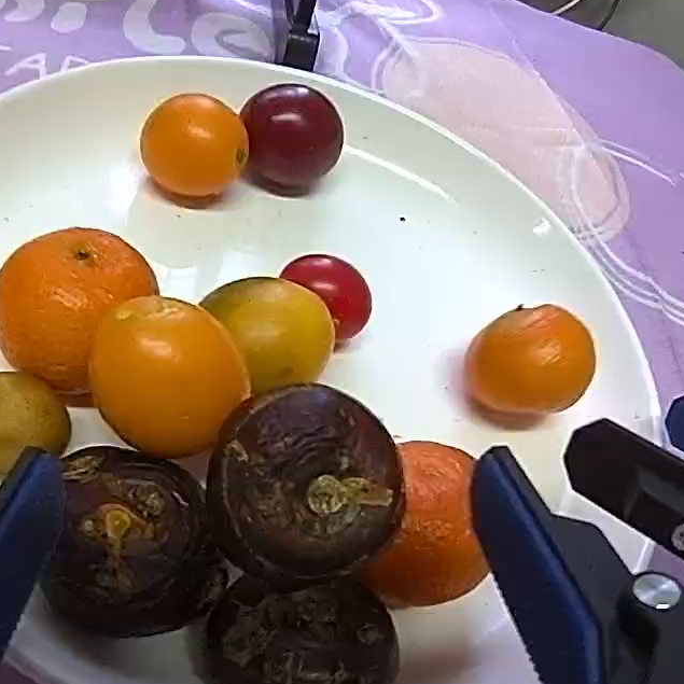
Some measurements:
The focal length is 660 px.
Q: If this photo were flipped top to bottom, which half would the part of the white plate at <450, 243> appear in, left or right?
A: right
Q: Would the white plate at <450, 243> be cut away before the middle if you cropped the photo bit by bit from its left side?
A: no
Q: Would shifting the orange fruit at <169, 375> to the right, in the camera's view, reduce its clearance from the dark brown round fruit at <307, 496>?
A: yes
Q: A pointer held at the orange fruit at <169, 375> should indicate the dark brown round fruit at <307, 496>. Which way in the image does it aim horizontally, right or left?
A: right
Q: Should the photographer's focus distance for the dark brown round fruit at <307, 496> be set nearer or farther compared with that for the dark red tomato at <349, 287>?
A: nearer
